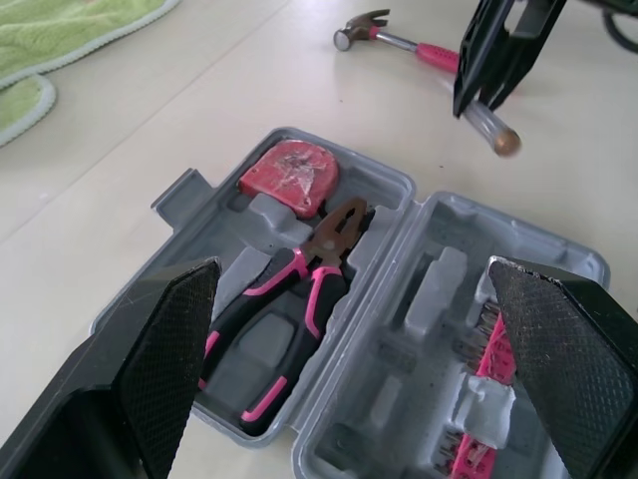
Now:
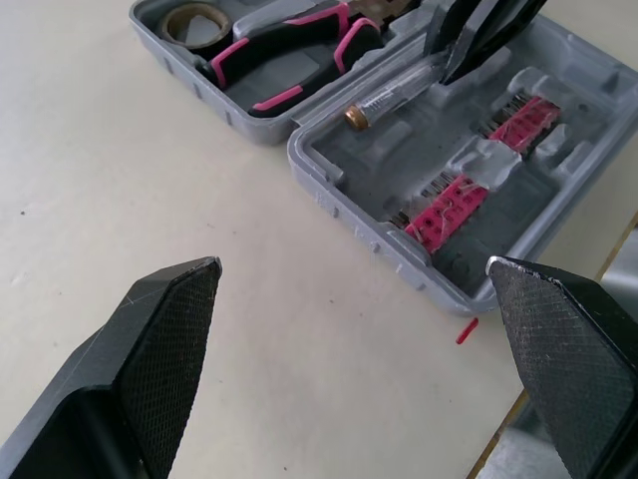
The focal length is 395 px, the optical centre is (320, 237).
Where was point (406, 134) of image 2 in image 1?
[398, 391]
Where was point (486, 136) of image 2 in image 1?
[474, 369]
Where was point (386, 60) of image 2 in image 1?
[357, 313]
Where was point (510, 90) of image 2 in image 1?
[478, 300]
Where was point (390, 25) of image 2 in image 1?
[348, 260]
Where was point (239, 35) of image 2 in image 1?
hidden
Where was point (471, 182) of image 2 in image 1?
[477, 444]
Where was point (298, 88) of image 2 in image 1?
[282, 379]
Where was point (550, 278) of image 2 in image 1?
on the gripper
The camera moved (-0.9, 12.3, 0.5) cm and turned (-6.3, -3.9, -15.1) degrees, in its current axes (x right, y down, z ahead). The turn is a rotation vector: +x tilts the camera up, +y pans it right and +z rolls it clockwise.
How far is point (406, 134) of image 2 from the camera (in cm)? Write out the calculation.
In image 1: (398, 391)
Lens distortion: small
With the camera's turn undone = (398, 391) rotated by (6.3, 3.9, 15.1) degrees = (386, 363)
Shift in y = 363 - 134 = 229 px
Pixels from centre = 363 - 237 = 126 px
Depth = (focal length · move down - pixels from centre · move ahead) / shift = (395 · 12.3 - 126 · 0.5) / 229 = (4858.5 - 63) / 229 = 4795.5 / 229 = 20.9 cm
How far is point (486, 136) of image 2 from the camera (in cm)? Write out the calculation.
In image 1: (474, 369)
Lens distortion: small
With the camera's turn undone = (474, 369) rotated by (6.3, 3.9, 15.1) degrees = (465, 364)
Shift in y = 364 - 136 = 228 px
Pixels from centre = 364 - 237 = 127 px
Depth = (focal length · move down - pixels from centre · move ahead) / shift = (395 · 12.3 - 127 · 0.5) / 228 = (4858.5 - 63.5) / 228 = 4795 / 228 = 21.0 cm
